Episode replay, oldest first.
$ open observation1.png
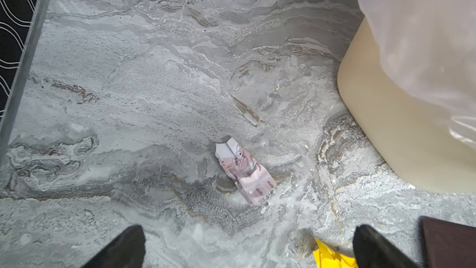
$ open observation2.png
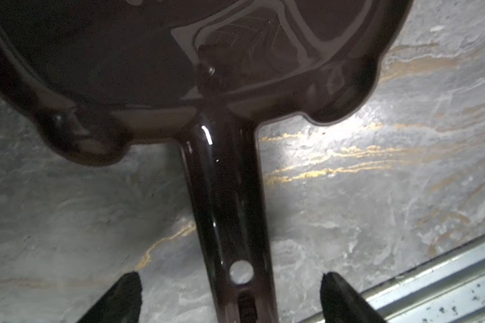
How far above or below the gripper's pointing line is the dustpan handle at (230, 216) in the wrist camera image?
Up 0.8 cm.
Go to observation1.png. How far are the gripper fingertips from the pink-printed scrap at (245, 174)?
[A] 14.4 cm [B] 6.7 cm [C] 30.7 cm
[A]
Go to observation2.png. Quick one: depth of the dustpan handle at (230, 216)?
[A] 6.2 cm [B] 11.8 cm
[B]
